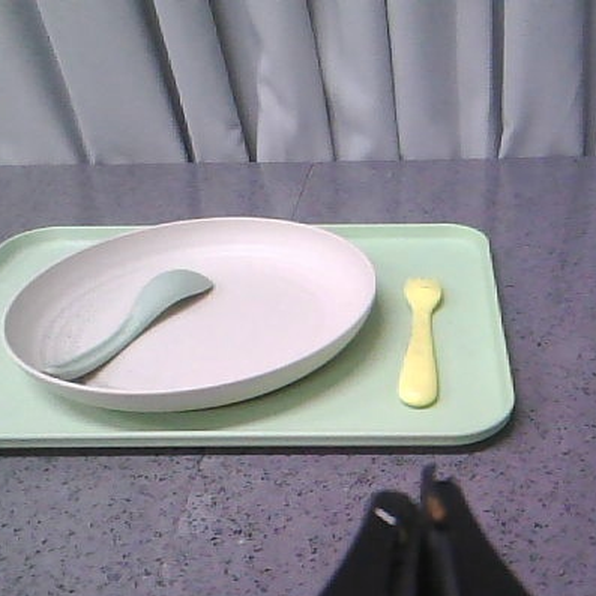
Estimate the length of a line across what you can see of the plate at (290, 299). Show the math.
Physical size ≈ 21.8 cm
Edge pixels: (3, 335), (374, 294)
Size in pixels = sqrt((374 - 3)^2 + (335 - 294)^2) = 373 px
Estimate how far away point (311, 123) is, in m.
0.762
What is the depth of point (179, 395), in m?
0.376
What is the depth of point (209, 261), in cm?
54.9
